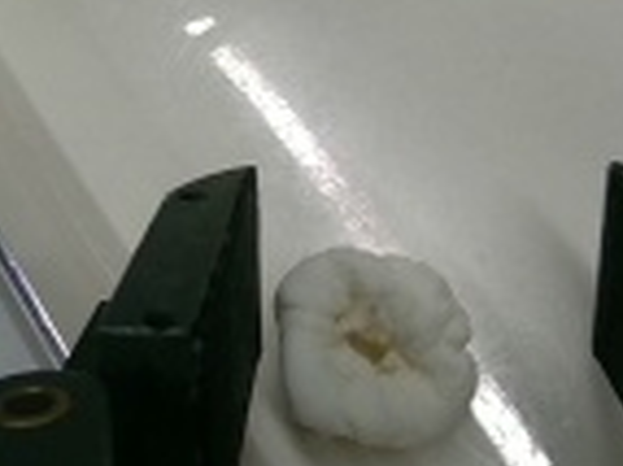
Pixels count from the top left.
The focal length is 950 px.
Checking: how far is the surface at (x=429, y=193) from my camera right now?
approximately 12.3 centimeters

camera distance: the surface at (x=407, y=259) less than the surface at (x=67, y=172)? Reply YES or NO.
YES

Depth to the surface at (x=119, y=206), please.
approximately 12.7 centimeters

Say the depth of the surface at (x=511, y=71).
approximately 13.0 centimeters

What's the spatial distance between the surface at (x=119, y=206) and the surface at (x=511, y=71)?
approximately 5.7 centimeters

